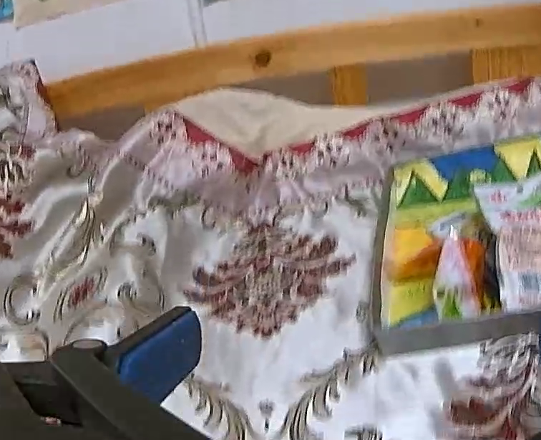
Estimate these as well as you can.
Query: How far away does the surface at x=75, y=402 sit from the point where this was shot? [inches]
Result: around 3.4 inches
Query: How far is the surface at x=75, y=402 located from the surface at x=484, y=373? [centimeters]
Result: around 31.9 centimeters
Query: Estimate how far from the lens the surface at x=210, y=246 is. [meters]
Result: around 0.595 meters
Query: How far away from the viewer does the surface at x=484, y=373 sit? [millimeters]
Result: around 337 millimeters
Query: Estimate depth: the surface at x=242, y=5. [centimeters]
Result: around 69.6 centimeters
